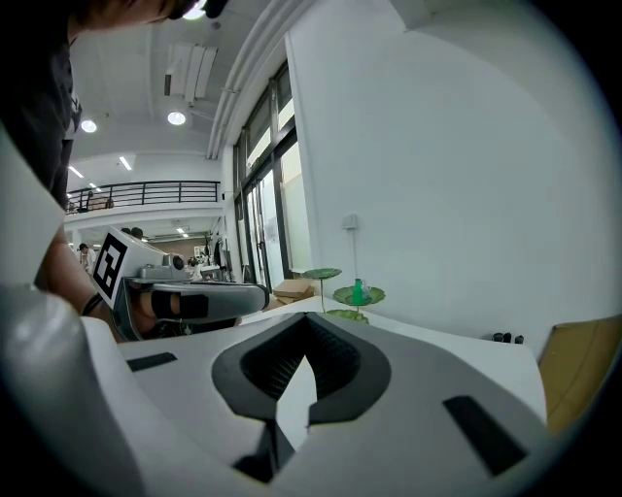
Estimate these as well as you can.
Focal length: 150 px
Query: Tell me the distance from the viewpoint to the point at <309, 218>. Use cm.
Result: About 113.3 cm
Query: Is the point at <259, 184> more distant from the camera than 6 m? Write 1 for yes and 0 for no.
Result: 0
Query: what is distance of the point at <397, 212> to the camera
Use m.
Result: About 0.650 m
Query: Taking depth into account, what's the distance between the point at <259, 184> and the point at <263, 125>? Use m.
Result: About 1.326 m
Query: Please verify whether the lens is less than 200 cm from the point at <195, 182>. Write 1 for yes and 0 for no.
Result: 0
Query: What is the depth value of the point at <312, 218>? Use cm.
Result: About 111.5 cm
